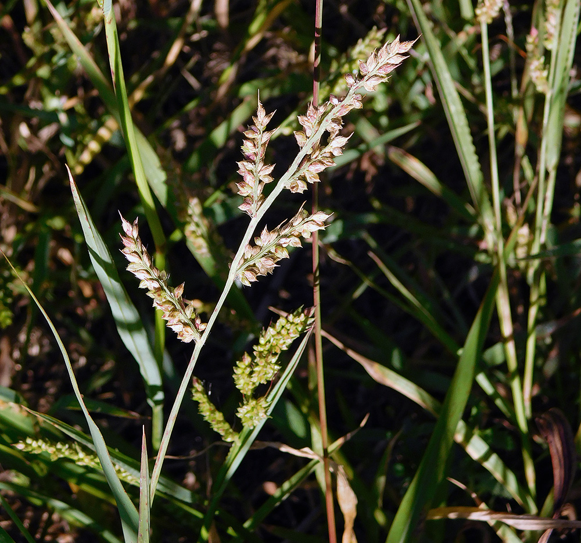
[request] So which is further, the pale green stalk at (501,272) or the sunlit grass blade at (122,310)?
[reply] The pale green stalk lies farther out.
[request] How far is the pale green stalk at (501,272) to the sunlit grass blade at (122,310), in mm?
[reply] They're about 92 mm apart.
